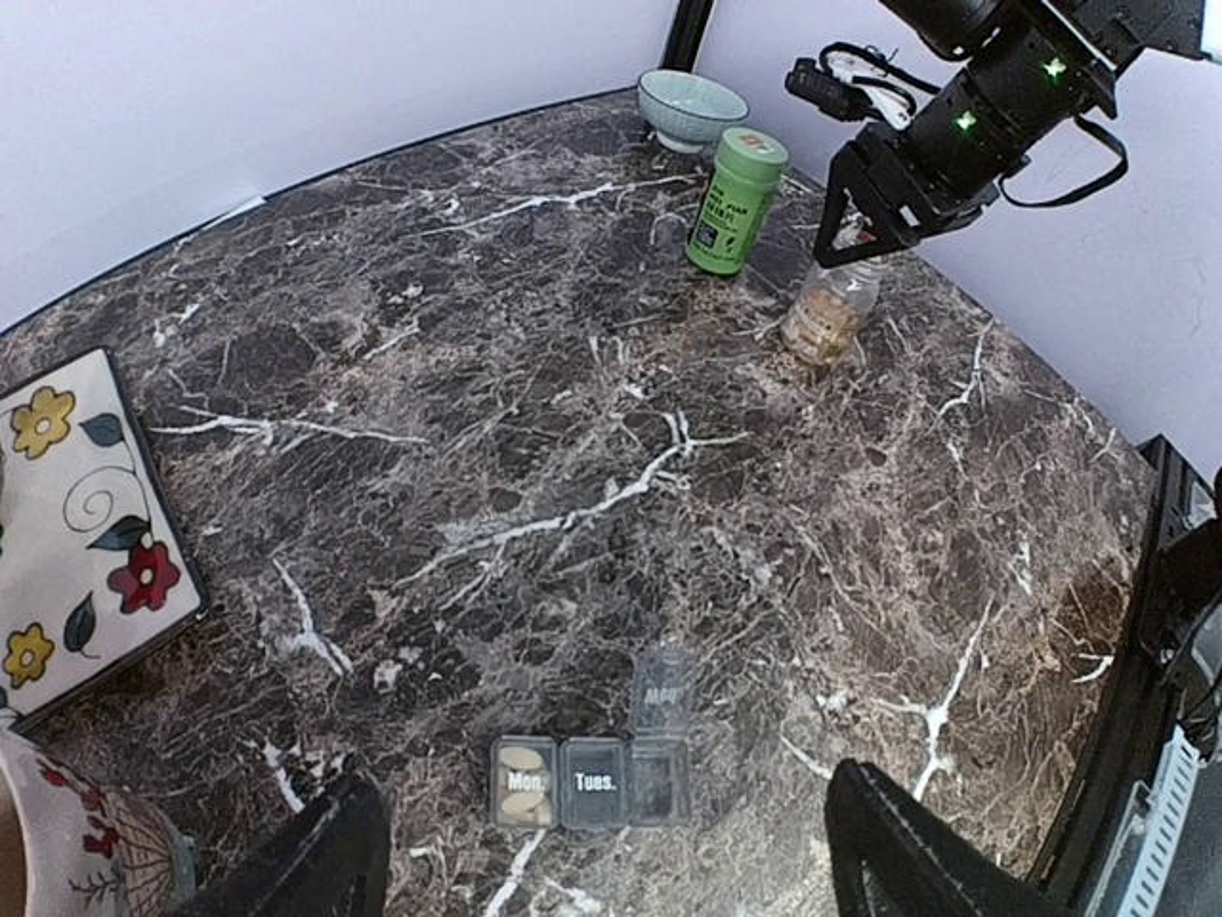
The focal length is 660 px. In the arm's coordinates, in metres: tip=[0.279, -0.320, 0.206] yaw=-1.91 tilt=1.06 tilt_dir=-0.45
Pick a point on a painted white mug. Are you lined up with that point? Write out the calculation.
Painted white mug: pixel (86, 851)
Spot straight below the gripper: (517, 852)
Gap right in the image ≈ -0.137 m
Gap up in the image ≈ -0.027 m
Image right, in the arm's axes = (cos(yaw), sin(yaw)) = (cos(-1.91), sin(-1.91)) = (-0.333, -0.943)
Image up, in the arm's axes = (-sin(yaw), cos(yaw)) = (0.943, -0.333)
Move = gap right × image right + gap up × image up = -0.137 × (-0.333, -0.943) + (-0.027) × (0.943, -0.333) = (0.020, 0.138) m
New position = tip + move = (0.279, -0.320) + (0.020, 0.138) = (0.299, -0.182) m
Length of the move = √(0.020² + 0.138²) = 0.139 m
Lined up (within 0.02 m)? 0.139 ≥ 0.02, so no
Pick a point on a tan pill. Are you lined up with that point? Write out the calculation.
Tan pill: pixel (516, 755)
Spot straight below the gripper: (517, 852)
Gap right in the image ≈ -0.004 m
Gap up in the image ≈ 0.040 m
Image right, in the arm's axes = (cos(yaw), sin(yaw)) = (cos(-1.91), sin(-1.91)) = (-0.333, -0.943)
Image up, in the arm's axes = (-sin(yaw), cos(yaw)) = (0.943, -0.333)
Move = gap right × image right + gap up × image up = -0.004 × (-0.333, -0.943) + 0.040 × (0.943, -0.333) = (0.039, -0.010) m
New position = tip + move = (0.279, -0.320) + (0.039, -0.010) = (0.318, -0.330) m
Length of the move = √(0.039² + (-0.010)²) = 0.040 m
Lined up (within 0.02 m)? 0.040 ≥ 0.02, so no
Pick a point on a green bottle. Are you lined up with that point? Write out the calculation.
Green bottle: pixel (749, 163)
Spot straight below the gripper: (517, 852)
Gap right in the image ≈ 0.122 m
Gap up in the image ≈ 0.395 m
Image right, in the arm's axes = (cos(yaw), sin(yaw)) = (cos(-1.91), sin(-1.91)) = (-0.333, -0.943)
Image up, in the arm's axes = (-sin(yaw), cos(yaw)) = (0.943, -0.333)
Move = gap right × image right + gap up × image up = 0.122 × (-0.333, -0.943) + 0.395 × (0.943, -0.333) = (0.332, -0.247) m
New position = tip + move = (0.279, -0.320) + (0.332, -0.247) = (0.611, -0.567) m
Length of the move = √(0.332² + (-0.247)²) = 0.414 m
Lined up (within 0.02 m)? 0.414 ≥ 0.02, so no
